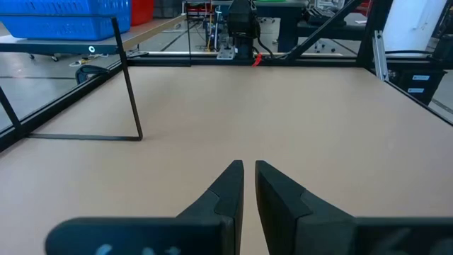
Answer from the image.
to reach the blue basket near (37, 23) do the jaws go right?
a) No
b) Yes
a)
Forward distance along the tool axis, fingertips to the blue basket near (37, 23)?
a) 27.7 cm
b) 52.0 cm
a)
